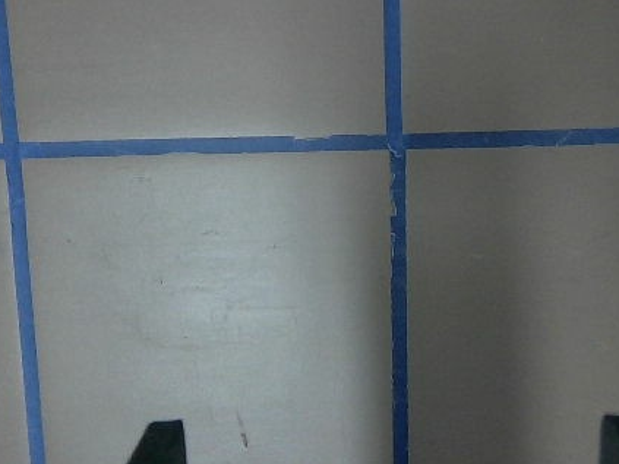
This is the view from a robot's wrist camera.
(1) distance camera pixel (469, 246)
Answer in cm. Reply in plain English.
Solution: Looks like 42.8 centimeters.
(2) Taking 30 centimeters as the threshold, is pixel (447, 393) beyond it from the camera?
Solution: Yes.
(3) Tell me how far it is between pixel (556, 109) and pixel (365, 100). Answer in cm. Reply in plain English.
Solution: My estimate is 11.8 centimeters.
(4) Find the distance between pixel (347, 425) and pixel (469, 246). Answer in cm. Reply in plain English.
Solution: That's roughly 14.4 centimeters.
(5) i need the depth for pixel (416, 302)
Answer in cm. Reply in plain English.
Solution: It's roughly 43.7 centimeters from the lens.
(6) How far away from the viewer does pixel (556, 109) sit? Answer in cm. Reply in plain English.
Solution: Pixel (556, 109) sits about 40.6 centimeters away.
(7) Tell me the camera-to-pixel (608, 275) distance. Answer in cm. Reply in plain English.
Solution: The depth is 42.6 centimeters.
